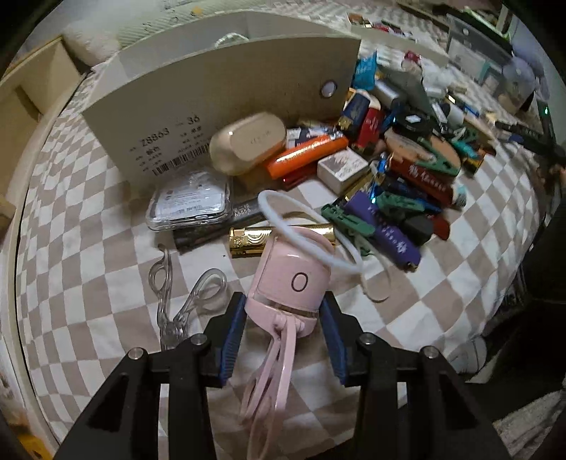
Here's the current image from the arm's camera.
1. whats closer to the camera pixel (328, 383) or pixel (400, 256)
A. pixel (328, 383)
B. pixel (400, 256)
A
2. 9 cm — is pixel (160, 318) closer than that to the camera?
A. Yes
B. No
B
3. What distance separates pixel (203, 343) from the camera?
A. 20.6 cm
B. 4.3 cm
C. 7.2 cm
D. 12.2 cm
C
